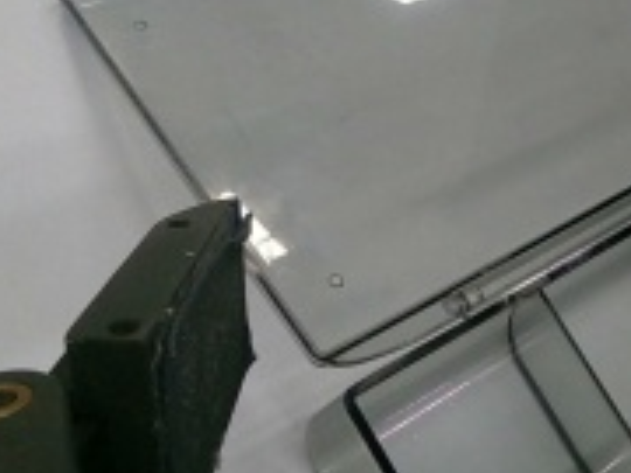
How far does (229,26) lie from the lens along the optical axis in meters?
0.213

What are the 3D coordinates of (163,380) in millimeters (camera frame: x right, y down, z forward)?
(-14, 14, 74)

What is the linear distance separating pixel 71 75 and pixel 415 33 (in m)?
0.098

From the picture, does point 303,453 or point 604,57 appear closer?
point 303,453

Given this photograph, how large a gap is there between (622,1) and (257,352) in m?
0.179

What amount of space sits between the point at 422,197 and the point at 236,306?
11.5 centimetres

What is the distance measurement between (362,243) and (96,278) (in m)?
0.065

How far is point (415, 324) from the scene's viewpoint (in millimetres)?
144

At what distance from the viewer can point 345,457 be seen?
0.156 meters

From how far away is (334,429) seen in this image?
0.153m

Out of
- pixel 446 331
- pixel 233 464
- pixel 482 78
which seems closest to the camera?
pixel 446 331

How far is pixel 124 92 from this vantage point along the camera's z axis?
0.198m

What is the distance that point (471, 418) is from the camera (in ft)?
0.602

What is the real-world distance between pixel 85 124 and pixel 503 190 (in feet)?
0.367

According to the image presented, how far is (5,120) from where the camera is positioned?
189 mm

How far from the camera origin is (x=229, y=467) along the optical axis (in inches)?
6.63

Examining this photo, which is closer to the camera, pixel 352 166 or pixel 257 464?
pixel 257 464

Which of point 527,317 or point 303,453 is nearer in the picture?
point 303,453

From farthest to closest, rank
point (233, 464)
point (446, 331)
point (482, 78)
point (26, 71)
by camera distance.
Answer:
1. point (482, 78)
2. point (26, 71)
3. point (233, 464)
4. point (446, 331)

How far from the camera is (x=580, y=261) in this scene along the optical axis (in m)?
0.157

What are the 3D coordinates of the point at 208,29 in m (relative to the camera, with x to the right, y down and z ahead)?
(-0.029, -0.056, 0.211)

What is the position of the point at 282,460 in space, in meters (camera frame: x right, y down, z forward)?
(-0.007, 0.050, 0.171)
